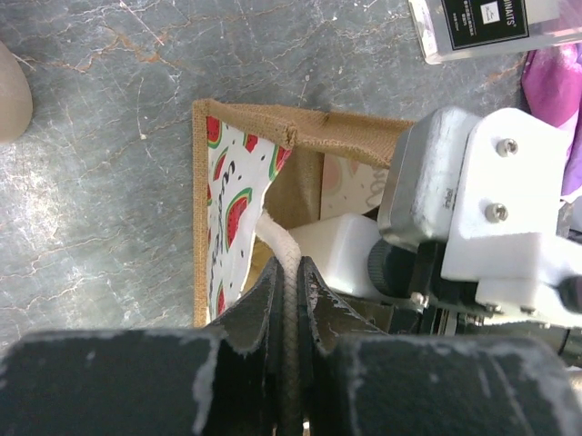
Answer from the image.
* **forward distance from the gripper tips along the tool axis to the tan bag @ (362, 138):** 0.135 metres
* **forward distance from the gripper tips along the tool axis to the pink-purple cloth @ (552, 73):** 0.310 metres
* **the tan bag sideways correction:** right 0.053 metres
